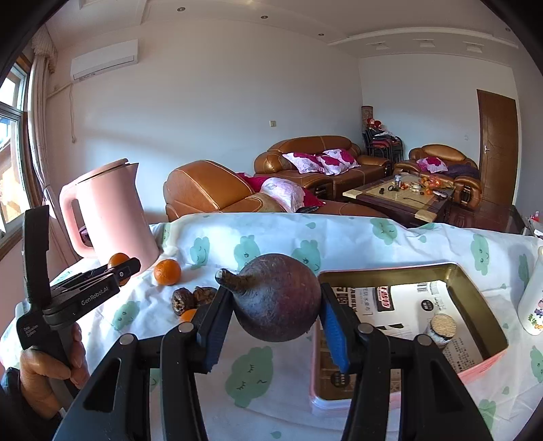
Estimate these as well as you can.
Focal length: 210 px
Q: Is it the case that pixel <328, 406> is closer to the camera than pixel <341, 138>? Return a boolean.
A: True
Q: Is it the case that pixel <350, 260> is closer to the camera than pixel <325, 145>? Return a boolean.
A: True
Q: Is it the case that pixel <390, 211> is closer to the camera than pixel <420, 305>? Return a boolean.
A: False
Q: Pixel <399, 139> closer than 4.4 feet to the lens? Return a boolean.
A: False
Q: Give the 3D distance separating pixel <328, 406> and pixel <325, 145>.
A: 10.7 feet.
